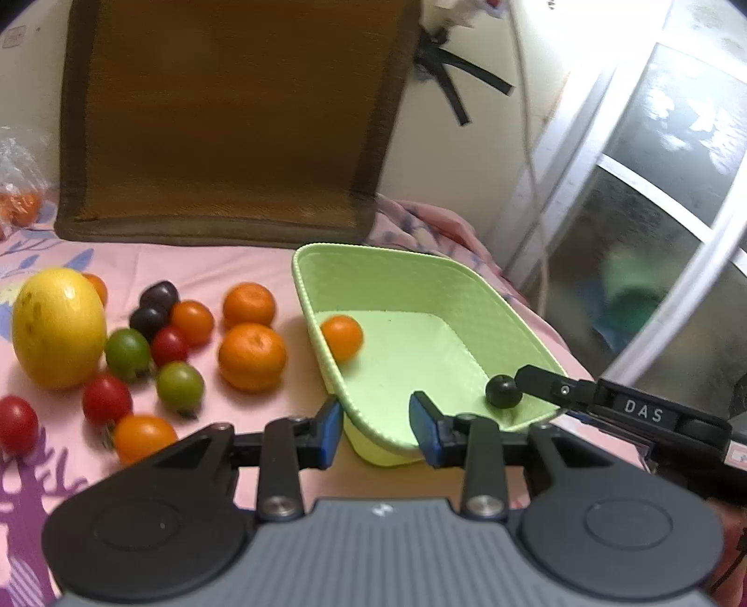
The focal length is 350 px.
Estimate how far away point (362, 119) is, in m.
0.331
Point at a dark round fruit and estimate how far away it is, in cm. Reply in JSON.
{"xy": [503, 391], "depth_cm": 22.9}
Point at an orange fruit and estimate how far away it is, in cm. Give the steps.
Position in the image: (342, 337)
Edge pixels: (334, 315), (354, 358)
Apparent span = √((354 − 334)² + (358 − 315)²) = 47 px
Actual span ≈ 2.9 cm
Depth = focal length × actual span ÷ apparent span = 350 × 2.9 ÷ 47 = 21.6 cm
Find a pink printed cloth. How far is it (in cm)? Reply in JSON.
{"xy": [210, 266], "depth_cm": 25.4}
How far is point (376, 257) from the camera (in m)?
0.259
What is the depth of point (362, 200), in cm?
40.0
